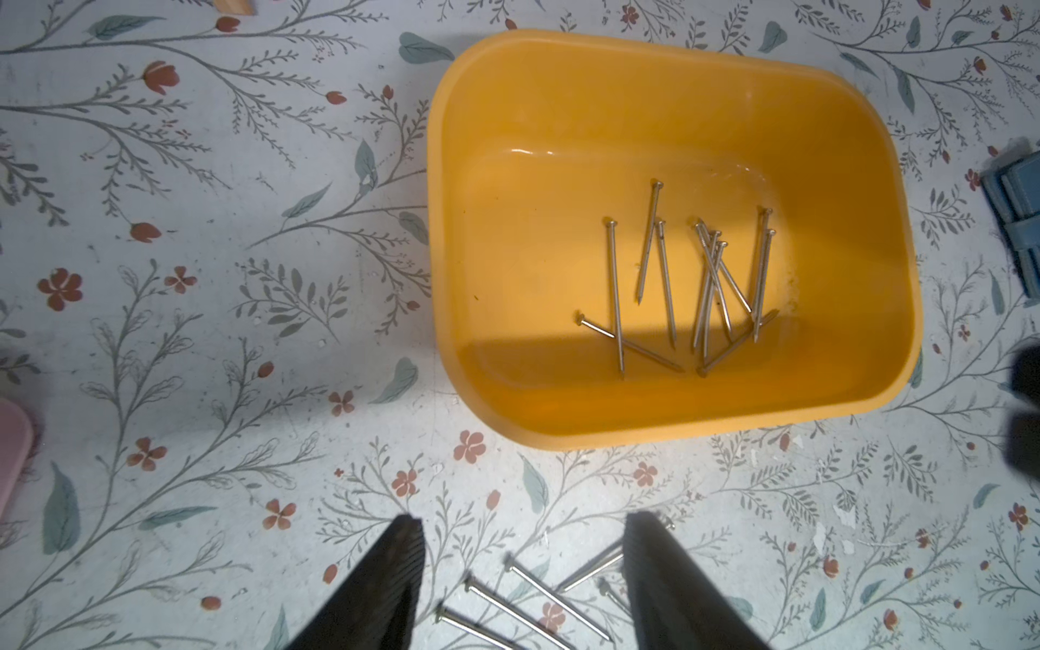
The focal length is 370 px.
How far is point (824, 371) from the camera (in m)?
0.206
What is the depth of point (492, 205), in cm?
20.7
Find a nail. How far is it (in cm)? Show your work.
Location: (658, 183)
Edge pixels: (637, 299), (658, 181)
Apparent size = √((658 − 637)² + (299 − 181)²) = 120 px
True size ≈ 7.2 cm
Distance = focal length × true size / apparent size = 370 × 7.2 / 120 = 22.2 cm
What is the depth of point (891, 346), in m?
0.186
